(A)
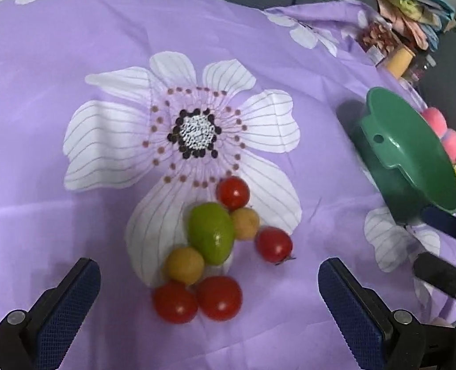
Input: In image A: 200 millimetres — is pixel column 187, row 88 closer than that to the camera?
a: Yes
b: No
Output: b
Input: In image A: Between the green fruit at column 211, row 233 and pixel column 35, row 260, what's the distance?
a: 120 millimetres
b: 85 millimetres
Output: a
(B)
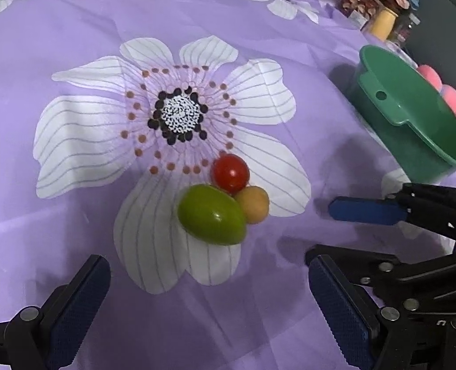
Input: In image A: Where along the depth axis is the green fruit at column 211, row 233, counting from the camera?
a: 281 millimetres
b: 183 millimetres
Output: b
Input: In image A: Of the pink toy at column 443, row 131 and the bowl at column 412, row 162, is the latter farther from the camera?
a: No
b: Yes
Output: a
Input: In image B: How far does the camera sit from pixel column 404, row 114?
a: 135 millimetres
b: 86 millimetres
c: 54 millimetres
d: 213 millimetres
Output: d
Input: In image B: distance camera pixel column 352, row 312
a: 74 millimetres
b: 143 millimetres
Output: a
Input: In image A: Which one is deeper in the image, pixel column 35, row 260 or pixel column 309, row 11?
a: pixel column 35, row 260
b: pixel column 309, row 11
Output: b
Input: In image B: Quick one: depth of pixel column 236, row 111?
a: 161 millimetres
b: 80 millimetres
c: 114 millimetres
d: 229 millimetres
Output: d
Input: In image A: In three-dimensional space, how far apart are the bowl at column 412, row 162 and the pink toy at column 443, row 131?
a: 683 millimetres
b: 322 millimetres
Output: b
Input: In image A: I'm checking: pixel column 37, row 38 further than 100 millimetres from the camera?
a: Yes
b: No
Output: a
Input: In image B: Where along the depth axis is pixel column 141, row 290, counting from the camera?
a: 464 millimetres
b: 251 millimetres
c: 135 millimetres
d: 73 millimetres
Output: c
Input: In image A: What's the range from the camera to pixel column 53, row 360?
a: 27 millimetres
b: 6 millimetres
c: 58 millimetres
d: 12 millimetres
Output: c
